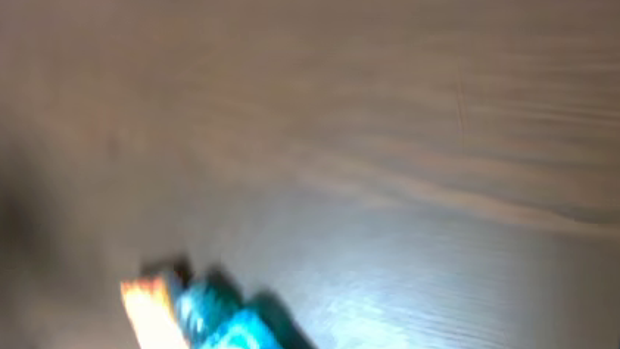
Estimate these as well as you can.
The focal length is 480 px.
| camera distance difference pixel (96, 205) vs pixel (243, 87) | 68 mm. |
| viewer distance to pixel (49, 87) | 478 mm. |
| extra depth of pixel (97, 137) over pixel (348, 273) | 82 mm. |
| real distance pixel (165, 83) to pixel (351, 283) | 232 mm. |
